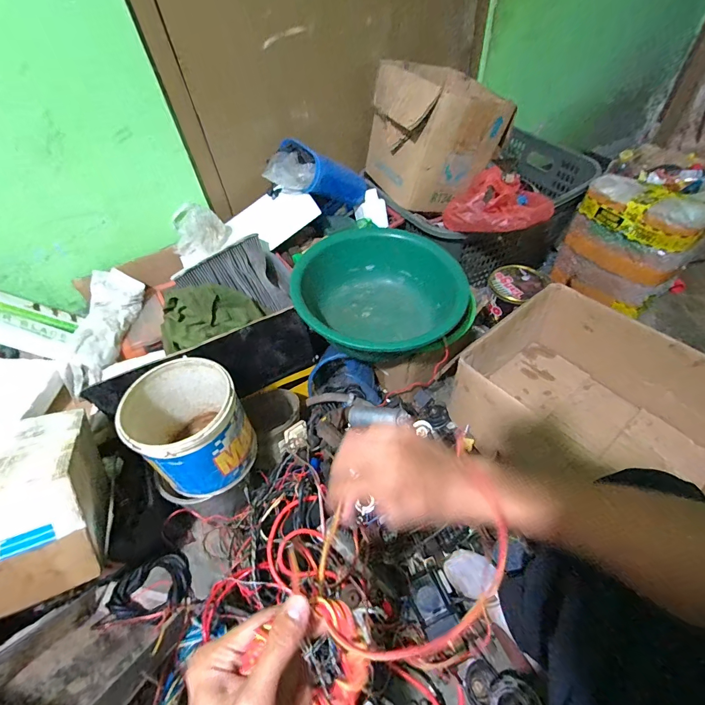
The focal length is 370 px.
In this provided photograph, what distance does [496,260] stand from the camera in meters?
1.013

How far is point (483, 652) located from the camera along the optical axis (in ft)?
2.108

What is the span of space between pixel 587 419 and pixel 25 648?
116.4cm

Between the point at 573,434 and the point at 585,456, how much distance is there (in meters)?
0.246

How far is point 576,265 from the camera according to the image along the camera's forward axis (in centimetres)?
105.9

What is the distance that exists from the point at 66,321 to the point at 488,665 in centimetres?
105.9

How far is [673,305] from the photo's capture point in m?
1.072

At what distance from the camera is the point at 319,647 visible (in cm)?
62.1

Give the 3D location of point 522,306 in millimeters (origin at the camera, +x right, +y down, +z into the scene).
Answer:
(404, -109, 881)

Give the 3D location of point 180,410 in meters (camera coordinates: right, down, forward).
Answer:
(-0.345, 0.116, 0.744)

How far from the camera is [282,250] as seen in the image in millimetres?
905

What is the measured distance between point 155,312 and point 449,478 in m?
0.817

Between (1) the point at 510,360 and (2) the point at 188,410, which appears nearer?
(2) the point at 188,410

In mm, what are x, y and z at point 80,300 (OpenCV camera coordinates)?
(-664, -126, 906)

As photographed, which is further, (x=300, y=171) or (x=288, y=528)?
(x=300, y=171)

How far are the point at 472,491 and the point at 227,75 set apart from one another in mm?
941

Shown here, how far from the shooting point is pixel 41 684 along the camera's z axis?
1.890 feet

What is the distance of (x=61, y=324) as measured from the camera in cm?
80.2

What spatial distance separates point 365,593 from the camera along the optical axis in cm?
65.2

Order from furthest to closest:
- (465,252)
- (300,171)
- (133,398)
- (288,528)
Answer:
1. (465,252)
2. (300,171)
3. (288,528)
4. (133,398)

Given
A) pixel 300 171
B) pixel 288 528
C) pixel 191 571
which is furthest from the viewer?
pixel 300 171

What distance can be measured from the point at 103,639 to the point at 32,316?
63.7 centimetres

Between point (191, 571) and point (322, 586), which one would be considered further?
point (191, 571)
